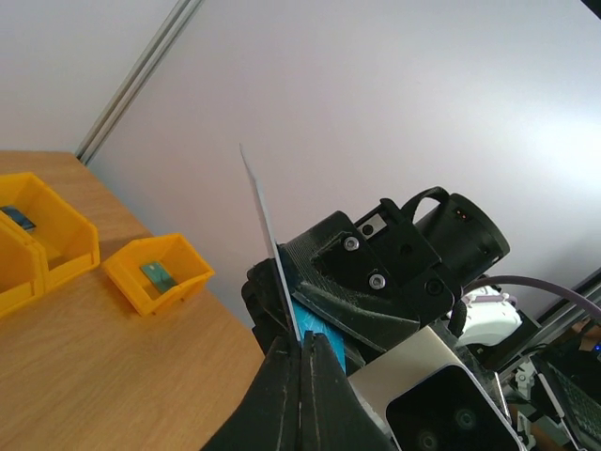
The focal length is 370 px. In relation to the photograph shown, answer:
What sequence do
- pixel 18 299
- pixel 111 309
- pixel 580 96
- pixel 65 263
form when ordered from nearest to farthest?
pixel 18 299
pixel 65 263
pixel 111 309
pixel 580 96

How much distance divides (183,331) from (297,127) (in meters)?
0.468

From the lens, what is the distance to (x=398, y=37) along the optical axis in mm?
713

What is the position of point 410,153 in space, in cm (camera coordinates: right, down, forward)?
(23.1, -14.1, 74.9)

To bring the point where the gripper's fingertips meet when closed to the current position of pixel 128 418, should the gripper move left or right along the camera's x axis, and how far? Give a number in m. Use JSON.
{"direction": "left", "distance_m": 0.227}

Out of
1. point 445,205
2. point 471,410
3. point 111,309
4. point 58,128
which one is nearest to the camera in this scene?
point 471,410

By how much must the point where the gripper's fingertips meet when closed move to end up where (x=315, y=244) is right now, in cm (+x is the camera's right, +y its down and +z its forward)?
(0.7, -2.4, 6.3)

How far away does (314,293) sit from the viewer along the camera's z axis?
128 mm

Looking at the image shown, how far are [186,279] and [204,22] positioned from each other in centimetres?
54.8

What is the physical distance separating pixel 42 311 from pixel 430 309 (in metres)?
0.552

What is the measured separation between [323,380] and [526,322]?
0.477 metres

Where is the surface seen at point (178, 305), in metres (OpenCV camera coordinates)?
(-0.234, 0.164, 0.725)

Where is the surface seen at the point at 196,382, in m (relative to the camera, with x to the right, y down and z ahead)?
(-0.169, 0.268, 0.613)

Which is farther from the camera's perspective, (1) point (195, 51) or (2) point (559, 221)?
(1) point (195, 51)

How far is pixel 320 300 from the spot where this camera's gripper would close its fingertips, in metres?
0.032

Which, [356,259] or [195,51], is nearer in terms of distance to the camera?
[356,259]

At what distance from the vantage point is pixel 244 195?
0.833 metres

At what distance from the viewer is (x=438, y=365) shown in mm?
160

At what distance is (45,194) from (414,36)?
2.353 feet

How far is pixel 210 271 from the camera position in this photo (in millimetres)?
748

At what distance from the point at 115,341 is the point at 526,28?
2.916ft

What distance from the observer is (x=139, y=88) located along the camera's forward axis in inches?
32.70

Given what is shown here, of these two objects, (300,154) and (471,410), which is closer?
(471,410)

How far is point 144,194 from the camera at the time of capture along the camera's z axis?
2.876ft

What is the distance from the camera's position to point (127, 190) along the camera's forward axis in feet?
2.898

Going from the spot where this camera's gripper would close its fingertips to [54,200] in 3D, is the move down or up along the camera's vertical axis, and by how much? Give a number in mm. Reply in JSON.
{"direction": "up", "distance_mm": 69}

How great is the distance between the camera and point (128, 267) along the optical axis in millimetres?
681
